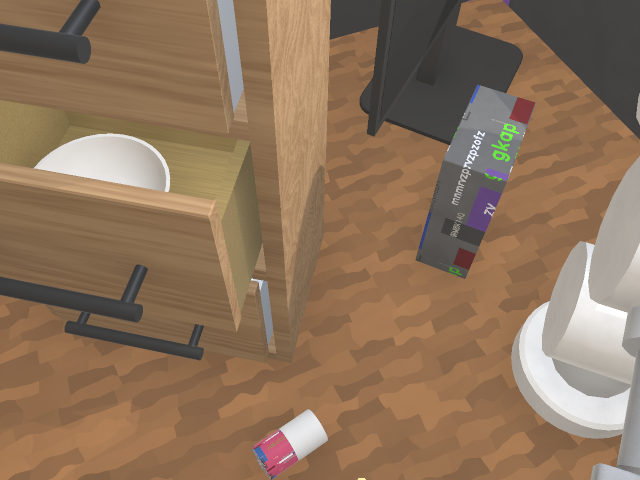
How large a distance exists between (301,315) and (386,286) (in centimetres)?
10.2

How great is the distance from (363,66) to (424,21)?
0.895 ft

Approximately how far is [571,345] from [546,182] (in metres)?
0.309

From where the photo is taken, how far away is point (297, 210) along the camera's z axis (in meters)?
0.456

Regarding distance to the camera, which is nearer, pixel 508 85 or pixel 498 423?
pixel 498 423

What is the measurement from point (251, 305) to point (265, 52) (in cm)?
24.7

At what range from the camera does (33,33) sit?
24.4cm

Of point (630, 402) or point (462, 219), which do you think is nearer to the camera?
point (630, 402)

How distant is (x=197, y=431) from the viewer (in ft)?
1.842

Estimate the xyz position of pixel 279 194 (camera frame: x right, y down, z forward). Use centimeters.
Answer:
(-2.5, -2.8, 37.1)

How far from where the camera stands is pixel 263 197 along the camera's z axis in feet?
1.238

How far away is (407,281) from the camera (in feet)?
2.143

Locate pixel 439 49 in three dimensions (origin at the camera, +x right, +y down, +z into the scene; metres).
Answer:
(0.151, -0.241, 0.759)

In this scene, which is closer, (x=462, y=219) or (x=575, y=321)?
(x=575, y=321)

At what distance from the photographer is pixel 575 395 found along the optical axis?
0.549 metres

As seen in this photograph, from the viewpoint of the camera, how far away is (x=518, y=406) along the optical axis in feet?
1.898

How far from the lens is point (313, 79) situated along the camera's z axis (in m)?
0.420
